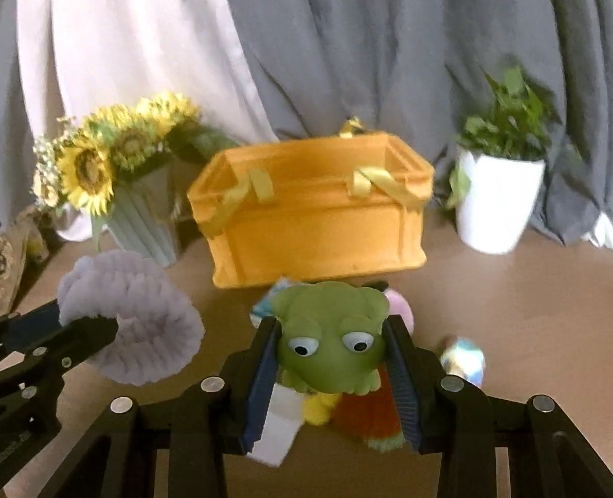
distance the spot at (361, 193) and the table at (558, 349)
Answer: 11.6 inches
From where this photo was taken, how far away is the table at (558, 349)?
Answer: 10.3 inches
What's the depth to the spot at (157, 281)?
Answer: 6.3 inches
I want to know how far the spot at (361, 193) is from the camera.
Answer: 13.2 inches
